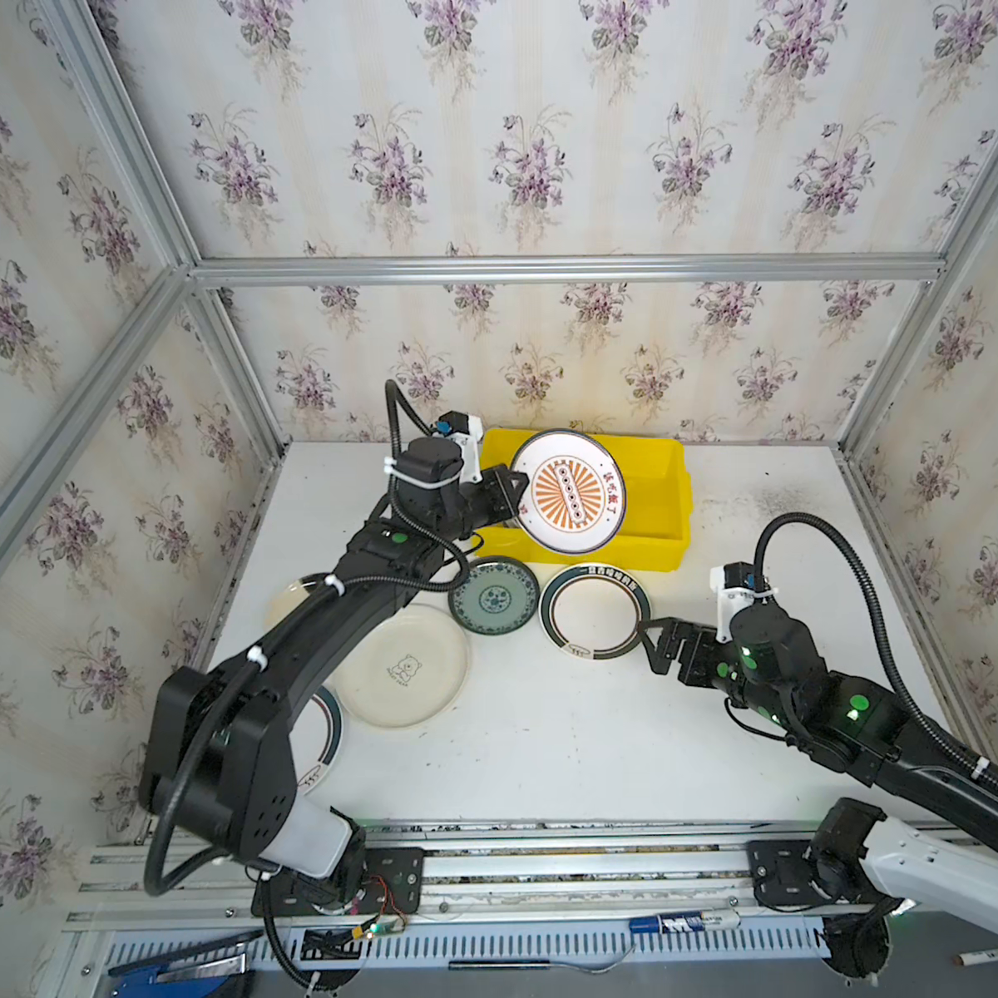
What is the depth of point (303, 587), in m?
0.999
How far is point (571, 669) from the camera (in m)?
0.930
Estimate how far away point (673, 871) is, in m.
0.763
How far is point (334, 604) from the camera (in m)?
0.526
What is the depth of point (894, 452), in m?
1.169
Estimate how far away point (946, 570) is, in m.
1.032
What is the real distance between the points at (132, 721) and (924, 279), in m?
1.376
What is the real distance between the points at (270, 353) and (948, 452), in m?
1.219
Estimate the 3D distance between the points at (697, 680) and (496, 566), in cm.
44.7
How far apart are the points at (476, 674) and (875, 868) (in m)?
0.550
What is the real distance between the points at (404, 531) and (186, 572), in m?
0.562
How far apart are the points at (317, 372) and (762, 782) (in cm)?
102.9
